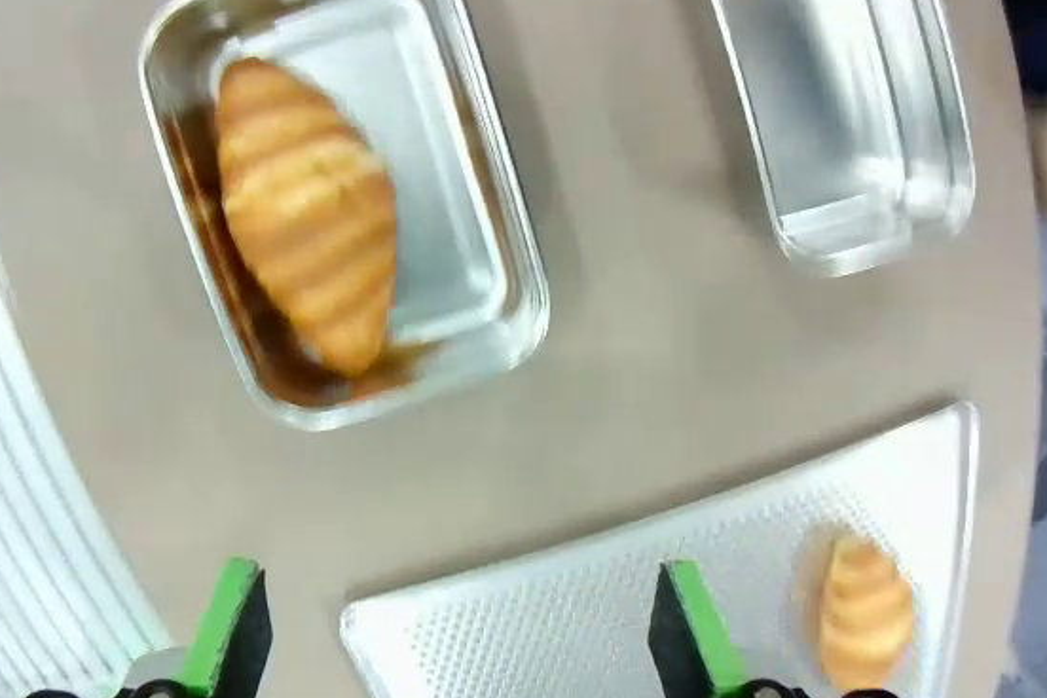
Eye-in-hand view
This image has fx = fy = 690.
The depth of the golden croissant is 26.0 centimetres.
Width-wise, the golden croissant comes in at 7.0 centimetres.
